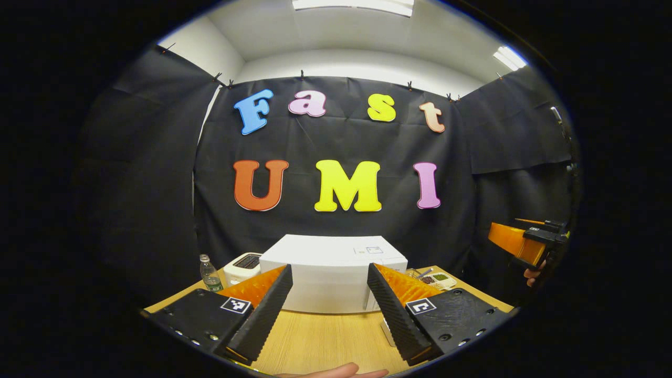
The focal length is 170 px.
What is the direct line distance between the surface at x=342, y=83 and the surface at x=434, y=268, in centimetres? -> 135.1 cm
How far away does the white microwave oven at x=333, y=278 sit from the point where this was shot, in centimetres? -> 36.5 cm
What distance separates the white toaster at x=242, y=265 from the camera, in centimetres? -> 43.1 cm
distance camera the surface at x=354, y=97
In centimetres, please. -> 89.8 cm
